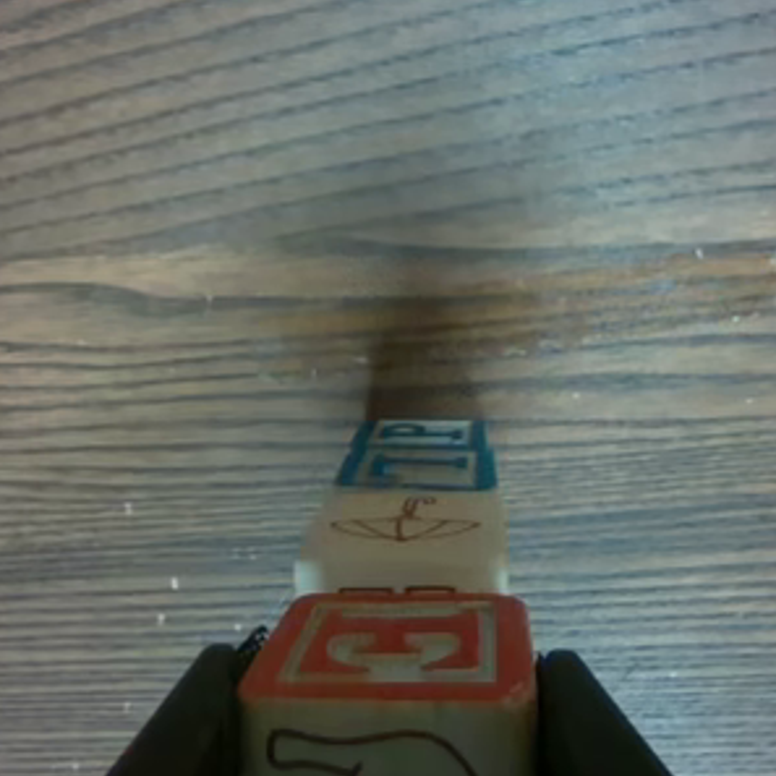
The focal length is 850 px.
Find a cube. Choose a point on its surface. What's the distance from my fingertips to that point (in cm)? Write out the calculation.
Where the fingertips would meet: pixel (416, 697), depth: about 9.5 cm
Cube: pixel (388, 688), depth: about 8.0 cm
Ahead = object depth - fingertip depth = 8.0 - 9.5 = -1.5 cm
Right of the fingertips: about -0.3 cm
Down from the fingertips: about -0.6 cm
Straight-line distance = sqrt(ahead^2 + right^2 + down^2) = sqrt((-1.5)^2 + (-0.3)^2 + (-0.6)^2) = 1.6 cm
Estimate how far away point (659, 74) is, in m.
0.190
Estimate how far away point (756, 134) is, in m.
0.191
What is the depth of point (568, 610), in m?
0.213
